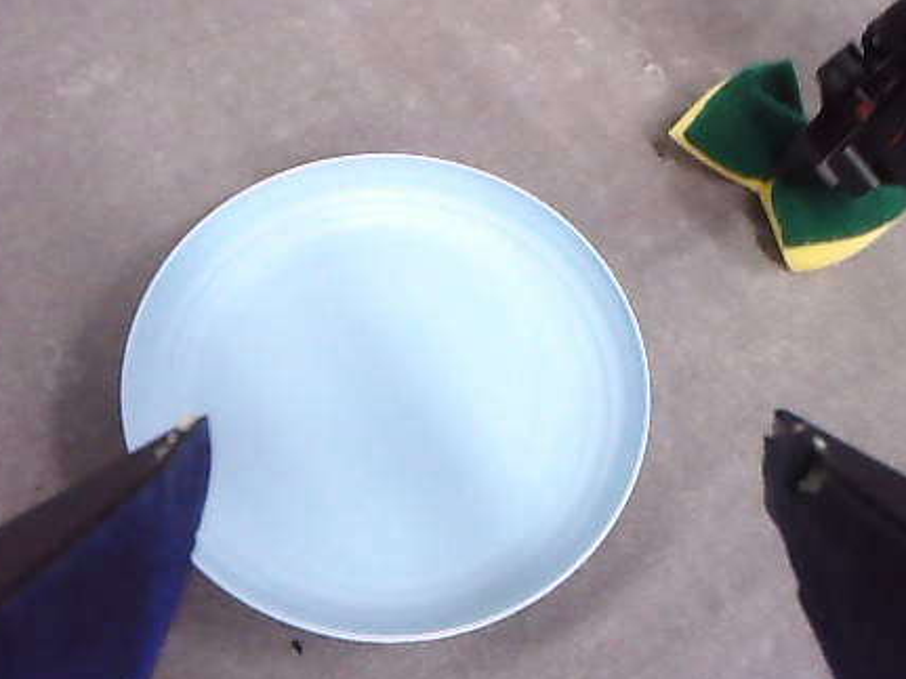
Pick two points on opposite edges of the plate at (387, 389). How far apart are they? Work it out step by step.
True span ≈ 20.4 cm
Edges: (267, 178), (515, 613)
Span in the image = √((515 − 267)² + (613 − 178)²) = 501 px
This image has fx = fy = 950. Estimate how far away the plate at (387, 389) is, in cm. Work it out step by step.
Distance from the camera = focal length × true span / span in the image = 950 × 20.4 / 501 = 38.7 cm
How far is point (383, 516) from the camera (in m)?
0.361
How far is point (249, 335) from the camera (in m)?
0.392
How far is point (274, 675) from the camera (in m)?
0.054
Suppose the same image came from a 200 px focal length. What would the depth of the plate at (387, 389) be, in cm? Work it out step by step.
Distance from the camera = focal length × true span / span in the image = 200 × 20.4 / 501 = 8.1 cm
